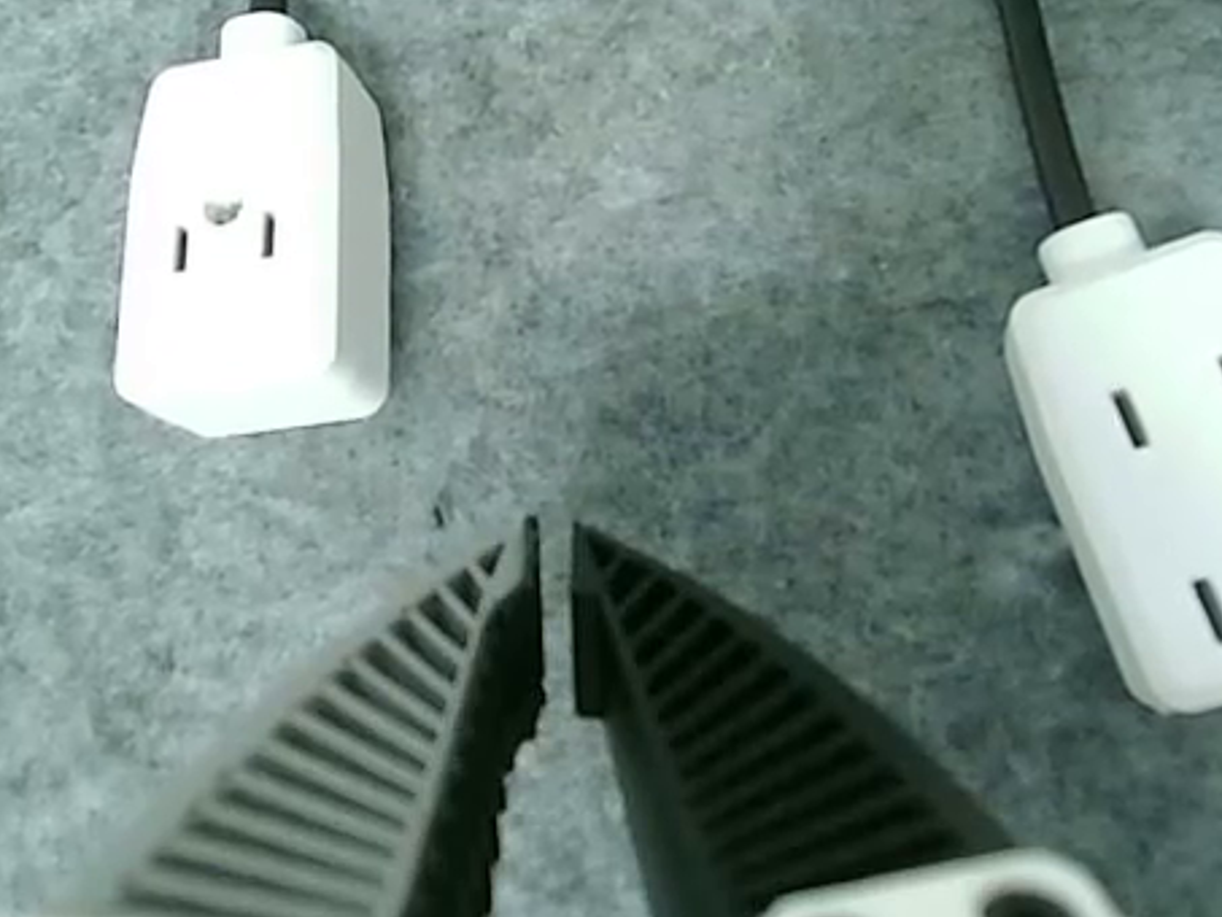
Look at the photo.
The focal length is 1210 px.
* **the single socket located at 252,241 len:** 6cm
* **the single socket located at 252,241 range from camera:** 15cm
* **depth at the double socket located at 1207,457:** 13cm
